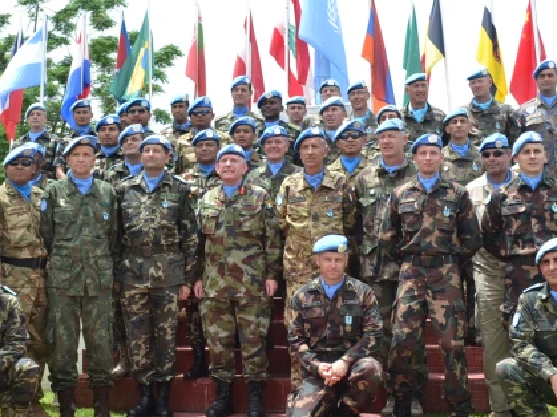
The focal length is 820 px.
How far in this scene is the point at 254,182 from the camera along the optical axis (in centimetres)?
761

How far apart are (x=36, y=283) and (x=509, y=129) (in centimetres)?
526

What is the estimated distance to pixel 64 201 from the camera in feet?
22.2

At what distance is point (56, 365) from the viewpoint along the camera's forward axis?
6.55 m

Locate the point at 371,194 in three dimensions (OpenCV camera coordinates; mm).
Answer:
(782, -120, 7001)

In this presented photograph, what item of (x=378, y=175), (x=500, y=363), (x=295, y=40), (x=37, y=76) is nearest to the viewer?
(x=500, y=363)

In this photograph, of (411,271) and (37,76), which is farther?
(37,76)

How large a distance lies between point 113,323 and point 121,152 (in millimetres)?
2606

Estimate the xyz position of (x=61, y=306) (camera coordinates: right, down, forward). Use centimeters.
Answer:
(-176, 79, 662)

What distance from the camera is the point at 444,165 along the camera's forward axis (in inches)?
322

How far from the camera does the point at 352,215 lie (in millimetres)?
7003

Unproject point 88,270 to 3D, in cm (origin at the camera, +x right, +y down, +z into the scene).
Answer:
(-155, 50, 665)

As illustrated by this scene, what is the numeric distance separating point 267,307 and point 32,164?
234 cm

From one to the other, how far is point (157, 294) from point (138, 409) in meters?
0.95

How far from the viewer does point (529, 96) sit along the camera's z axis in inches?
518

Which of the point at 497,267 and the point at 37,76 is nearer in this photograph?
the point at 497,267

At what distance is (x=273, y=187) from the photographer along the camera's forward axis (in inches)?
303

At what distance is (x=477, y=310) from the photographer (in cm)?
689

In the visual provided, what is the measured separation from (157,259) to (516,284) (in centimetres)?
286

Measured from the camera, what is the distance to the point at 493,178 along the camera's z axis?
23.3 ft

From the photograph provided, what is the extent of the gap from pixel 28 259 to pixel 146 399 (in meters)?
1.51

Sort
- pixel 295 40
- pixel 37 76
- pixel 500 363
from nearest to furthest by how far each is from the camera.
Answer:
1. pixel 500 363
2. pixel 37 76
3. pixel 295 40

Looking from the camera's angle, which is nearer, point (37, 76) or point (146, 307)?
point (146, 307)
